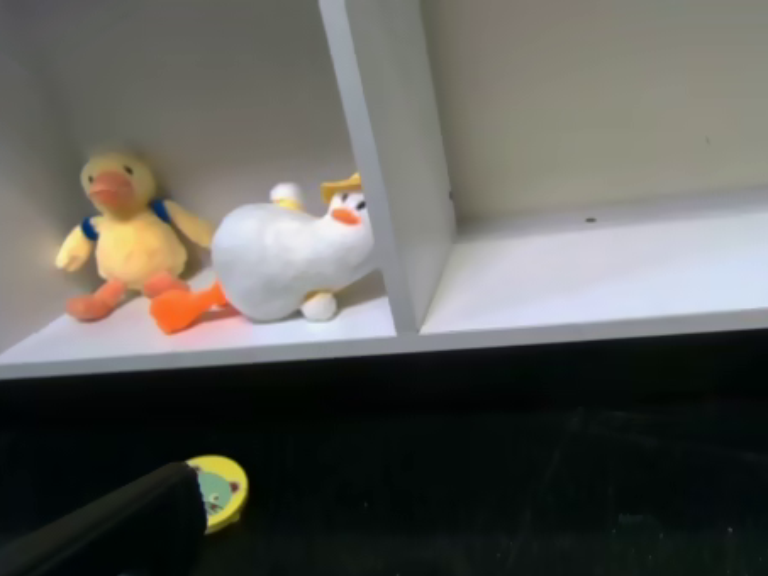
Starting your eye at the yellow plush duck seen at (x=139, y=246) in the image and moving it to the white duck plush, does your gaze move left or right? Right.
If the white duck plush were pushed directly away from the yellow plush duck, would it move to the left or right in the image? Right.
